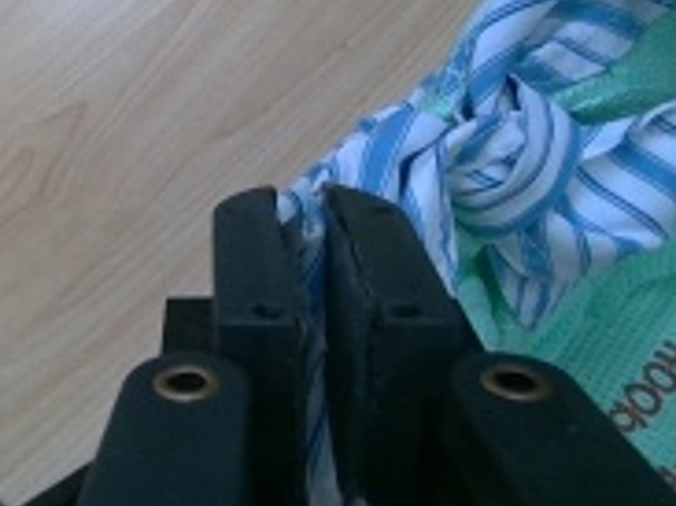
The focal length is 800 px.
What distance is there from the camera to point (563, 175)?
0.405 ft

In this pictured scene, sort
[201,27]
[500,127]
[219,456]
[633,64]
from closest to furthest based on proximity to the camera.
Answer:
[219,456] < [500,127] < [633,64] < [201,27]

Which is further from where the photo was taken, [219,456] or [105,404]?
[105,404]

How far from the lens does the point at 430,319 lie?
0.078 meters

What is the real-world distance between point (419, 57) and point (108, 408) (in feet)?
0.522

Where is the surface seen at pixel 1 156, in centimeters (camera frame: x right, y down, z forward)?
(-11.8, -3.4, 26.8)

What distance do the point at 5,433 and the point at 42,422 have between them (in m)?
0.011

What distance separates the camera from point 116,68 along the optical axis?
0.285 m

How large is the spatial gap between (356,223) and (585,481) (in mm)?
39

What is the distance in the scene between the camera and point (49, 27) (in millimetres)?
294

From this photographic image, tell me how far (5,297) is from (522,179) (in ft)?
0.597

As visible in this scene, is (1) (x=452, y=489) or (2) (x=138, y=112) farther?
(2) (x=138, y=112)

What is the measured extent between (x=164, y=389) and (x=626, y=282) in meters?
0.191

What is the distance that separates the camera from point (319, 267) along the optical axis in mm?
100

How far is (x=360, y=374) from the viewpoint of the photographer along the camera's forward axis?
0.081 meters

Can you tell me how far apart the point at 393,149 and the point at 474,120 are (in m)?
0.022

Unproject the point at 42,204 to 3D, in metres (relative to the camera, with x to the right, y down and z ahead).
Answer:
(-0.100, -0.016, 0.259)

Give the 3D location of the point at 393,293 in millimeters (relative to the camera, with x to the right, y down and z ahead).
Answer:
(5, 4, 81)

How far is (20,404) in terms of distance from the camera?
22.9 centimetres

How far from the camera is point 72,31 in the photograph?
0.962 ft

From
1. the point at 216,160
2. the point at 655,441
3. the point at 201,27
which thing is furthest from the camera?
the point at 201,27

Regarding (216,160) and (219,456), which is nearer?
(219,456)

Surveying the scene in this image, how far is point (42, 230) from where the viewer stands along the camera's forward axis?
0.255m
